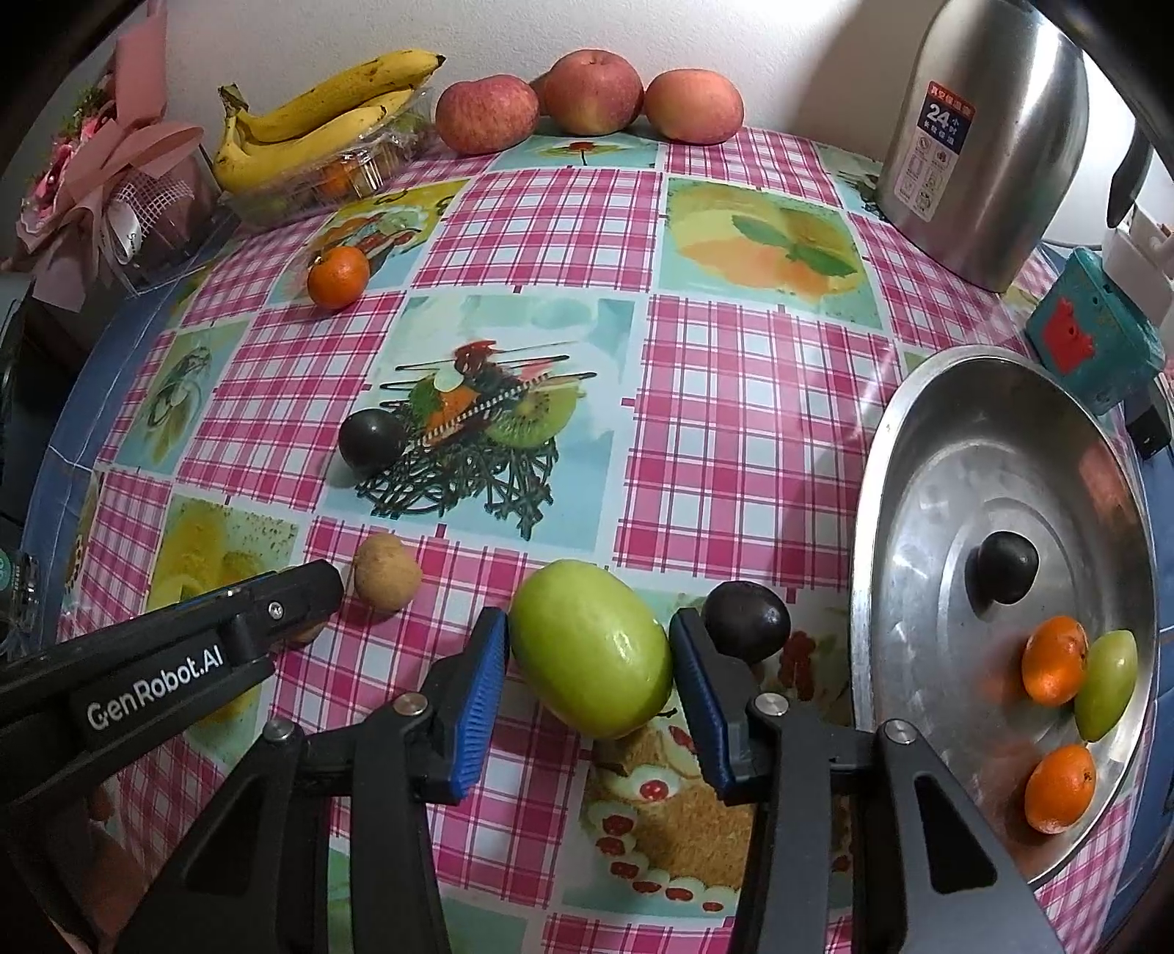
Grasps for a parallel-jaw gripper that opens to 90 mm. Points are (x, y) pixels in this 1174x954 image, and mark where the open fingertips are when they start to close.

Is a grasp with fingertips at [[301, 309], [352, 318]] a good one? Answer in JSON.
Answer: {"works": false, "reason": "slips"}

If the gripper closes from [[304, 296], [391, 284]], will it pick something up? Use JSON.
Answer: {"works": true}

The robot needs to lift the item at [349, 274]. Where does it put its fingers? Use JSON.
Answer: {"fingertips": [[312, 325], [377, 255]]}

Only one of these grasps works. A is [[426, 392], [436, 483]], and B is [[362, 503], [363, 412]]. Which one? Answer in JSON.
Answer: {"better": "B", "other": "misses"}

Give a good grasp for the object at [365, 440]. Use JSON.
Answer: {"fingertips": [[368, 509], [379, 398]]}

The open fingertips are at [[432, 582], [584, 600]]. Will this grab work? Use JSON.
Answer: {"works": false, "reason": "finger_hits_object"}

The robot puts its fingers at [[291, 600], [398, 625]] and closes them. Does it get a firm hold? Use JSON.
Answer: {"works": false, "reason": "finger_hits_object"}

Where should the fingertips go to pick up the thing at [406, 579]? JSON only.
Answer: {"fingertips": [[376, 641], [426, 518]]}

